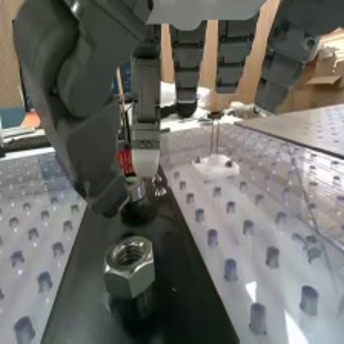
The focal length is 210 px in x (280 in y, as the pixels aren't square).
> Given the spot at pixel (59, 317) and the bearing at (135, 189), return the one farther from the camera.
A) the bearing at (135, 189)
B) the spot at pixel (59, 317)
A
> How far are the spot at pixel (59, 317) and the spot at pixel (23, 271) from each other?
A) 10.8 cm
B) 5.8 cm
B
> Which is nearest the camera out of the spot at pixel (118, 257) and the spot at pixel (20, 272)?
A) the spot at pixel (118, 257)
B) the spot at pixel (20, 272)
A
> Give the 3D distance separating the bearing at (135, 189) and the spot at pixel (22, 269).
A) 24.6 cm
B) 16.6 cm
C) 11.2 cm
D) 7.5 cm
D
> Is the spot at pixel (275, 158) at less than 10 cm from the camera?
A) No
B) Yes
A
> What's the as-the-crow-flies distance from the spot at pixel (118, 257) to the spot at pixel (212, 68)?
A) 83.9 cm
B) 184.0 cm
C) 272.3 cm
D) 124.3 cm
C
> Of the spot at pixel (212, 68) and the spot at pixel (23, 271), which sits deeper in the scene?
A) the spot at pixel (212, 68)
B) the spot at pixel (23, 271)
A
